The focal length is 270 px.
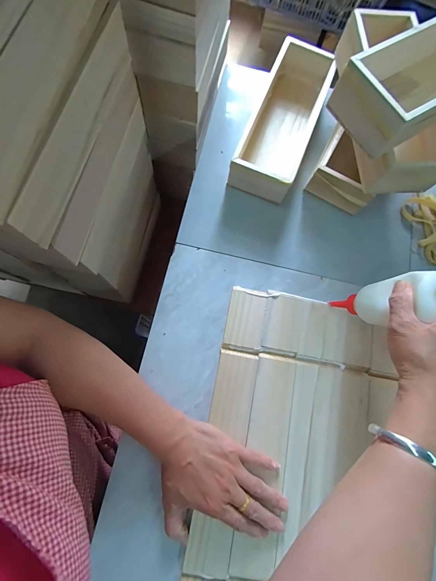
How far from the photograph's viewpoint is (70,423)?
1.217 ft

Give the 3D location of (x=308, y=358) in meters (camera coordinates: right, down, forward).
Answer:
(0.136, 0.103, 0.400)

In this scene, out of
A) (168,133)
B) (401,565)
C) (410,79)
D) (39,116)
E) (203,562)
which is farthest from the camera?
(168,133)

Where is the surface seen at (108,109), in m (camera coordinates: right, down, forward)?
(-0.137, -0.227, 0.332)

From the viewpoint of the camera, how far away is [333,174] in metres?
0.42

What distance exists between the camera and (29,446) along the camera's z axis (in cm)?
20.2

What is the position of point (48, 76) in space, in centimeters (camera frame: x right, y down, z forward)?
(-15.1, -19.1, 23.7)

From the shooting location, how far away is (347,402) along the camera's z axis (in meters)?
0.39

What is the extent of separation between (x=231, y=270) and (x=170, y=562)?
1.304 feet

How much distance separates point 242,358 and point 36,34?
40.2 cm

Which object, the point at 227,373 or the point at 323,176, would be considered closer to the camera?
the point at 227,373

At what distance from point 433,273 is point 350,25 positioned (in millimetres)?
440

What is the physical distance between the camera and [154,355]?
0.40m

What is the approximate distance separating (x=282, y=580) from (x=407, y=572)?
8.4 cm

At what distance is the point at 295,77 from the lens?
532 millimetres

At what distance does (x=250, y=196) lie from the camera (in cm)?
47.3

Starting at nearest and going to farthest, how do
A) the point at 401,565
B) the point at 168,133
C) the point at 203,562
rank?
the point at 401,565, the point at 203,562, the point at 168,133

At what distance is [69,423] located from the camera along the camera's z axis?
37.0 cm

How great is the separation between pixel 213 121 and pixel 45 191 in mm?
381

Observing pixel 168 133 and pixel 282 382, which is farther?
pixel 168 133

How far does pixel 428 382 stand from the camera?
0.794ft

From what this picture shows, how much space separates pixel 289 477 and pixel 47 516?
0.953 ft

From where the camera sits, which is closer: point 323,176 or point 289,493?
point 289,493
